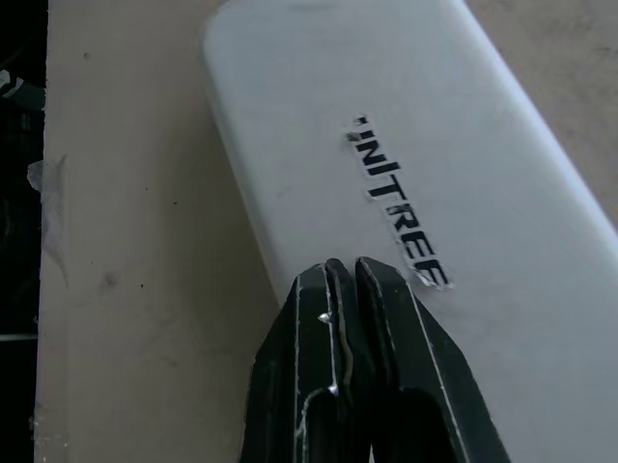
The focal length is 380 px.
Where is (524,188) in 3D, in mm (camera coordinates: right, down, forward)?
(59, -12, 100)

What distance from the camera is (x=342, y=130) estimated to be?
4.24 inches

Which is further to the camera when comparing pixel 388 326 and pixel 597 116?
pixel 597 116

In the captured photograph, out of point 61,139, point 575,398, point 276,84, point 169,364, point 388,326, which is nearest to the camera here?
point 388,326

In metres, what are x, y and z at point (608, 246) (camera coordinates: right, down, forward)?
(0.075, 0.004, 0.092)

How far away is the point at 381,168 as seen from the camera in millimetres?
105

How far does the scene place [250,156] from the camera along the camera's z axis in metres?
0.11

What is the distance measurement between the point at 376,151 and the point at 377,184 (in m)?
0.01

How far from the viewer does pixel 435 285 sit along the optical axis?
0.10 m

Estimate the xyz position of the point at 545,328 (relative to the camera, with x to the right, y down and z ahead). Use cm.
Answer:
(5.9, 2.3, 9.2)

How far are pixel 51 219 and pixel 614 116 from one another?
0.25 metres

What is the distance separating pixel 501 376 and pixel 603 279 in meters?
0.03

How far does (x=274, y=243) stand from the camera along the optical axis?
0.341 feet

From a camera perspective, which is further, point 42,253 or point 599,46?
point 42,253

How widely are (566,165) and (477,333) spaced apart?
53 mm

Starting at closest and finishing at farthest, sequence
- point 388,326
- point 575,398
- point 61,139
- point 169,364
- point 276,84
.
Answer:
point 388,326
point 575,398
point 276,84
point 169,364
point 61,139

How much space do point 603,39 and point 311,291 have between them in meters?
0.13

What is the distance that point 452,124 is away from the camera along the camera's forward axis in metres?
0.11

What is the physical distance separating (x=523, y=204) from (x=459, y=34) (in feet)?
0.19

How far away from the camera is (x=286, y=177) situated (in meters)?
0.11

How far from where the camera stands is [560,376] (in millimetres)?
88

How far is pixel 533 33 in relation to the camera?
126mm

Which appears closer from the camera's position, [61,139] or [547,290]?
[547,290]
